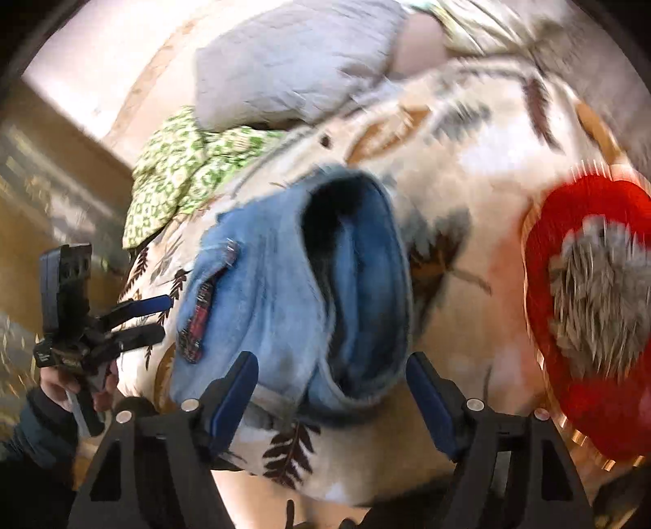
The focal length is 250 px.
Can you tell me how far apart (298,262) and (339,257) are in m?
0.03

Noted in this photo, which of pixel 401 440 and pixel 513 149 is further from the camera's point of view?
pixel 513 149

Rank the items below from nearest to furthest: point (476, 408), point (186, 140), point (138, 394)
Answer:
point (476, 408)
point (138, 394)
point (186, 140)

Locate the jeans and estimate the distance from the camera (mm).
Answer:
(276,293), 161 mm

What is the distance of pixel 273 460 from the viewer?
0.594 feet

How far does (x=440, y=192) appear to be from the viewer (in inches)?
8.59

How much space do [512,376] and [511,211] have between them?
13.5 centimetres

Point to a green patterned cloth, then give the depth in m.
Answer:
(183, 171), 0.530 m

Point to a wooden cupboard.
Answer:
(49, 195)

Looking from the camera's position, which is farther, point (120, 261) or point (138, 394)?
point (120, 261)

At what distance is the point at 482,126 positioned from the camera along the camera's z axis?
0.22 m

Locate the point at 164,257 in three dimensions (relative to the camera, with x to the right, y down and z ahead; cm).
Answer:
(-43.0, -7.5, 55.1)

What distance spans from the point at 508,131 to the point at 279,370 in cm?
34.3

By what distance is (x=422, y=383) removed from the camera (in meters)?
0.09

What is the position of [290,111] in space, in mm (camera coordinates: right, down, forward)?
(-80, -364, 424)

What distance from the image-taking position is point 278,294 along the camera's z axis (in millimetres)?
159

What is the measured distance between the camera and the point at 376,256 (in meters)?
0.16

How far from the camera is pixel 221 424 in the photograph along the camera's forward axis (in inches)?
2.67

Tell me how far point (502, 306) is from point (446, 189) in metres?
0.13

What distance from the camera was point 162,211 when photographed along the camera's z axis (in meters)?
0.59
